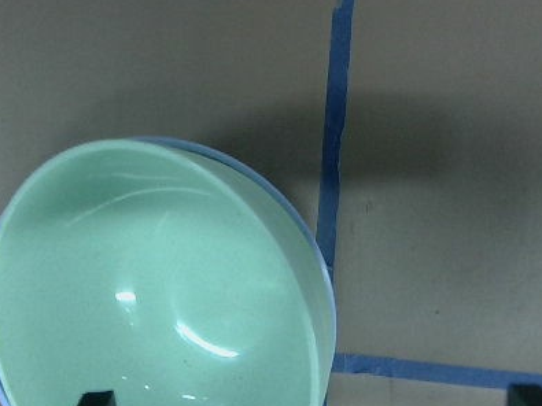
**Say the depth of pixel (x=371, y=196).**
31.9 centimeters

**What depth does the camera see pixel (x=125, y=349) at?**
31.9 centimeters

**From this vantage point, how far off is pixel (x=498, y=177)?**
31.3 centimeters

**what is distance between pixel (x=371, y=196) and pixel (x=292, y=147)**
4.6 centimeters

**What depth would a depth sensor at the camera report for pixel (x=247, y=368)?**
31.2 centimeters

**So is pixel (x=225, y=354) further from the camera than 77 centimeters, would you say?**
no

